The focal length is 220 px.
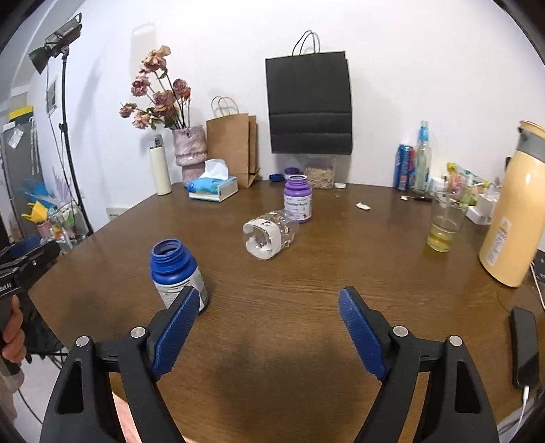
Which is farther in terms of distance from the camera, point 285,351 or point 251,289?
point 251,289

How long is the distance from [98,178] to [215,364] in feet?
4.830

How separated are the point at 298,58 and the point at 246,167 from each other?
1.304 feet

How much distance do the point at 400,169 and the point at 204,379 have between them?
766mm

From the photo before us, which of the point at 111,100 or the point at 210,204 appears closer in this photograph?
the point at 210,204

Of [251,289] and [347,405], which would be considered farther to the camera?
[251,289]

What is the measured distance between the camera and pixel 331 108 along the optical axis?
1.734ft

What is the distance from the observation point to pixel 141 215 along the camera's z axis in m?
0.584

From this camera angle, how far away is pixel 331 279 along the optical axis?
1.011ft

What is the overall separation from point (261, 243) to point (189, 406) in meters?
0.279

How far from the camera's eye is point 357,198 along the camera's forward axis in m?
0.598

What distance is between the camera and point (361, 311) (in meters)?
0.085

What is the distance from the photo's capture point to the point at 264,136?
2.423 feet

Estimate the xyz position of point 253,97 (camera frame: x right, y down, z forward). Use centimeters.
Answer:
(-6.6, -44.4, 67.9)

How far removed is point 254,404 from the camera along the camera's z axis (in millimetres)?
148

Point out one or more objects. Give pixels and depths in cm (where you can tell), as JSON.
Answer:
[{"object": "cream thermos", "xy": [517, 209]}, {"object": "blue bottle", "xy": [176, 272], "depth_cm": 22.4}, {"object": "purple bottle", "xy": [298, 198], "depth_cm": 44.4}, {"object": "phone", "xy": [524, 345]}, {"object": "brown wooden table", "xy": [342, 261], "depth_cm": 34.4}, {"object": "clear plastic cup", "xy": [271, 233]}]

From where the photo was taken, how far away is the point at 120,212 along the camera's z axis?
1131mm

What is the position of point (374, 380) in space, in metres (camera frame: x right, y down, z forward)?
(0.106, 0.161, 0.157)
